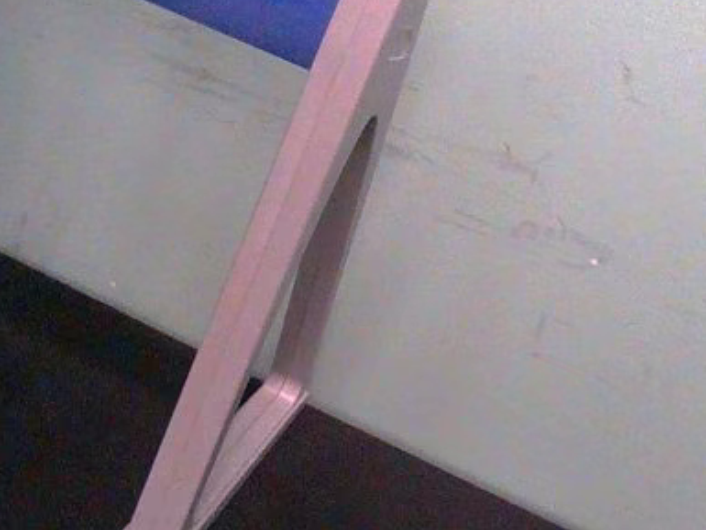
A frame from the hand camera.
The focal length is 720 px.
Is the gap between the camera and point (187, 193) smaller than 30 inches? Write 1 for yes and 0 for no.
1
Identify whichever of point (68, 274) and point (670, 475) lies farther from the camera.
Point (68, 274)
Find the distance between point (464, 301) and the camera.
16.2 inches
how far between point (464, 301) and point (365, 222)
2.8 inches
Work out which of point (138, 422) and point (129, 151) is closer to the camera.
Point (138, 422)
